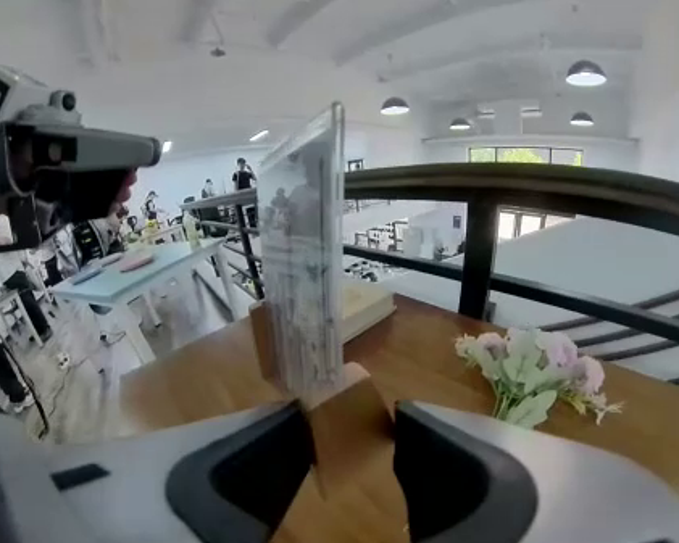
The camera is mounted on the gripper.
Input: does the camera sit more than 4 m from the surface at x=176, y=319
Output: No.
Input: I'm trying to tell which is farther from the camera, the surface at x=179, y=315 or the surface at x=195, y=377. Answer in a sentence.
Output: It's the surface at x=179, y=315.
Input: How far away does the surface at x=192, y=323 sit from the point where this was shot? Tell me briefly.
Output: Maybe 2.101 m.
